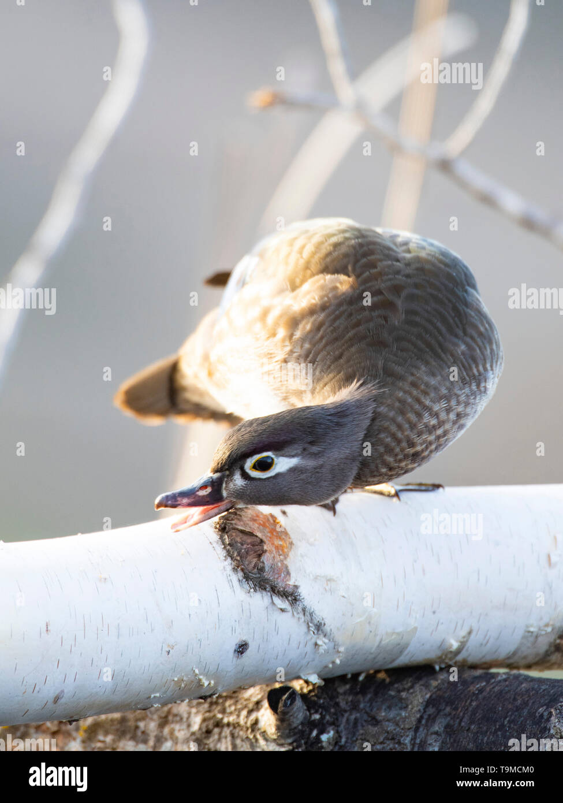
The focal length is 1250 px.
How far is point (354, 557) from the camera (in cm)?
47.8
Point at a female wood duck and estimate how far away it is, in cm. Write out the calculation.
Pixel: (328, 368)
Endpoints: (157, 500), (478, 294)
Size in pixels = sqrt((478 - 157)**2 + (500 - 294)**2) = 381 px
Actual size ~ 17.0 cm
Depth = focal length * actual size / size in pixels = 1250 * 17.0 / 381 = 55.8 cm
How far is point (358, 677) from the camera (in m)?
0.484
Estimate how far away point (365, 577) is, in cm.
47.5
